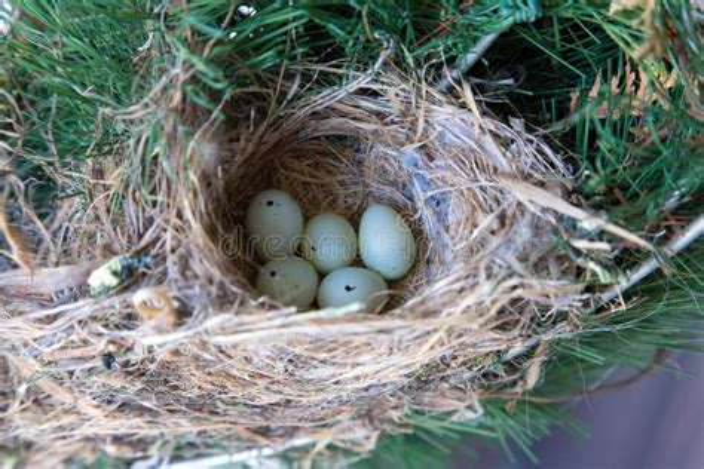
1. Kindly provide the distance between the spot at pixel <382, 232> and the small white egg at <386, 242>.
about 3 mm
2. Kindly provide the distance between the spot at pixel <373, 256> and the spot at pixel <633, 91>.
about 70 mm
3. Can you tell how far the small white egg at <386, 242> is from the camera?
about 242 mm
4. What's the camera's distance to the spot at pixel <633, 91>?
about 222 mm
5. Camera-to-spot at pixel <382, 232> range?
about 243 mm
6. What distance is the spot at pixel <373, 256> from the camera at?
about 244 mm
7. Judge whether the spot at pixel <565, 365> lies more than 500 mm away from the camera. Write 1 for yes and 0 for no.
0
